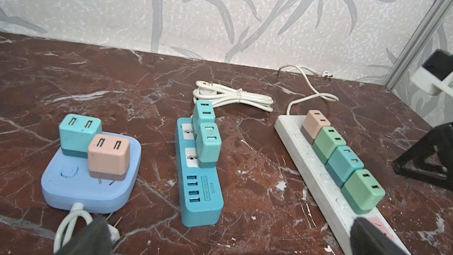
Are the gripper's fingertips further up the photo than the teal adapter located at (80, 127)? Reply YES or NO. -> NO.
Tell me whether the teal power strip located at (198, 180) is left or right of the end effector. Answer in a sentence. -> The teal power strip located at (198, 180) is positioned to the gripper's left.
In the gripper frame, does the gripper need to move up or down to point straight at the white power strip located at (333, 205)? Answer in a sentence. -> To aim directly at the white power strip located at (333, 205), the end effector must shift, in its own frame, down.
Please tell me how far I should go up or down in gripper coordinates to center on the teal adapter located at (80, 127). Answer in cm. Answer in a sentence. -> The up/down offset of the teal adapter located at (80, 127) from the tool axis, in gripper coordinates, is 7.5 cm down.
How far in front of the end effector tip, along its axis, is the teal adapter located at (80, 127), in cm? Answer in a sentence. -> Only counting the approach direction, the teal adapter located at (80, 127) is forward of the fingertip plane by 18.2 cm.
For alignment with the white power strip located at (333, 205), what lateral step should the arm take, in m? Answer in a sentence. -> The left-right offset of the white power strip located at (333, 205) with respect to the end effector is 0.153 m to the right.
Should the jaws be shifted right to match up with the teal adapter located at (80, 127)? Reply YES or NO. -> NO
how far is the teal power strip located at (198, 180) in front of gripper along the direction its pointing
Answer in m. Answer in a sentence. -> The along-axis distance from the fingertips to the teal power strip located at (198, 180) works out to 0.184 m.
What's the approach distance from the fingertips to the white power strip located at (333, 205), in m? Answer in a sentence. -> In the pointing direction, the distance still to close between the jaws and the white power strip located at (333, 205) is 0.185 m.
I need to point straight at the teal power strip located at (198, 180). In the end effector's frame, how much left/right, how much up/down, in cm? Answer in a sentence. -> The alignment correction needed for the teal power strip located at (198, 180) in the gripper's own frame is 3.9 cm to the left and 15.7 cm down.
